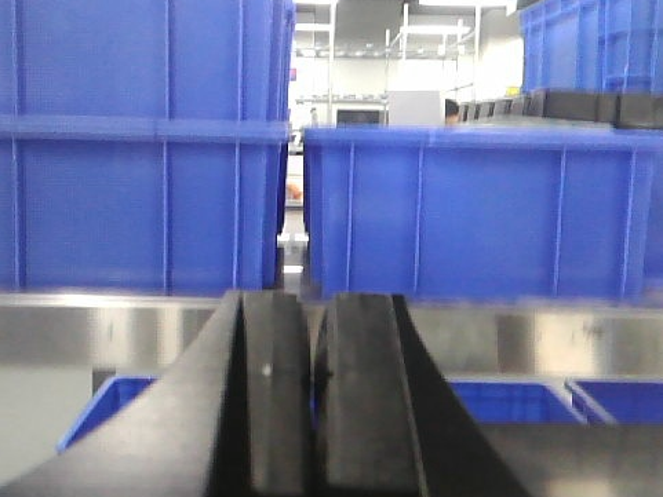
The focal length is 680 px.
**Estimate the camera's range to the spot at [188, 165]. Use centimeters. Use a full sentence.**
Measured from the camera, the spot at [188, 165] is 61.9 centimeters away.

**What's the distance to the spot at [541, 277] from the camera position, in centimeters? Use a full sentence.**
In camera coordinates, the spot at [541, 277] has a depth of 68.2 centimeters.

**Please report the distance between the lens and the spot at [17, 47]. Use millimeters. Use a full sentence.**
From the viewpoint of this photo, the spot at [17, 47] is 589 millimeters away.

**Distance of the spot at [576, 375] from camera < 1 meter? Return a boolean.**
true

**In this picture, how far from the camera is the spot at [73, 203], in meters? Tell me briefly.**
The spot at [73, 203] is at a depth of 0.620 meters.

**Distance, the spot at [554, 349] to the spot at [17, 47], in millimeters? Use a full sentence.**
In the real scene, the spot at [554, 349] and the spot at [17, 47] are separated by 545 millimeters, point to point.

